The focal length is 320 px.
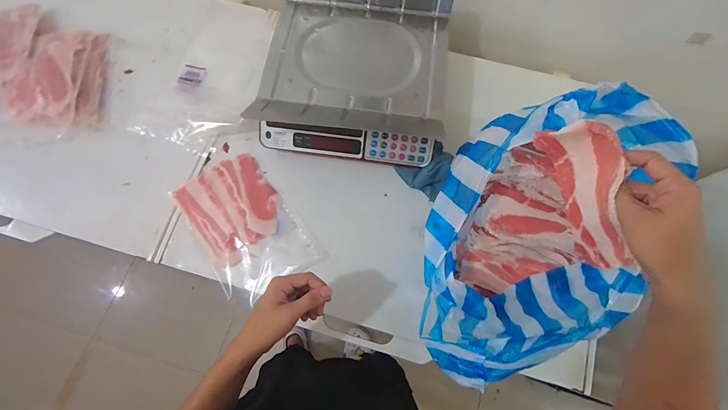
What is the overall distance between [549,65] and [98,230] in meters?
1.06

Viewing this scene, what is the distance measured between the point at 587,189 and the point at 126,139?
0.85m

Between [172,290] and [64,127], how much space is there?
1209mm

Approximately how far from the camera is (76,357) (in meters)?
1.56

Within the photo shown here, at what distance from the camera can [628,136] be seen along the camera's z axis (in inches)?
17.18

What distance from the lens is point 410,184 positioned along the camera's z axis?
65.2 cm

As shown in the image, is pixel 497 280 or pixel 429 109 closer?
pixel 497 280

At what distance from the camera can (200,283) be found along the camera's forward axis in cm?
167.8

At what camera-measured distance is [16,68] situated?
0.69 meters

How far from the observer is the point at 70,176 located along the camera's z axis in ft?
2.32

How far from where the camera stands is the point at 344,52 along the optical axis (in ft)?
2.10

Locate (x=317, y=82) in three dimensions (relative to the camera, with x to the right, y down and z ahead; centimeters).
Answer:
(-8.9, -23.6, 61.6)

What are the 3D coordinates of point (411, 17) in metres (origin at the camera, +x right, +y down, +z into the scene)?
(0.098, -0.387, 0.660)

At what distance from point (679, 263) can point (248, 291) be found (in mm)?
613

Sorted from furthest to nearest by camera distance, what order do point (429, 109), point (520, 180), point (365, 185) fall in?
point (365, 185) → point (429, 109) → point (520, 180)

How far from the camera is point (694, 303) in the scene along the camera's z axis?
0.31m

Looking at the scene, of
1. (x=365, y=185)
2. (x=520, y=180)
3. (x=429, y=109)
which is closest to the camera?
(x=520, y=180)

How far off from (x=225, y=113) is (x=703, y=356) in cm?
82.2

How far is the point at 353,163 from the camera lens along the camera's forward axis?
0.66 meters

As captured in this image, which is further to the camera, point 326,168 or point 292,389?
point 326,168

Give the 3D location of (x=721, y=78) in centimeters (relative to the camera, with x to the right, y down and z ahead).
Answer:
(76.5, -27.1, 68.6)

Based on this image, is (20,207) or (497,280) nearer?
(497,280)

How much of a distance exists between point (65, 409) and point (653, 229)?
7.294 ft
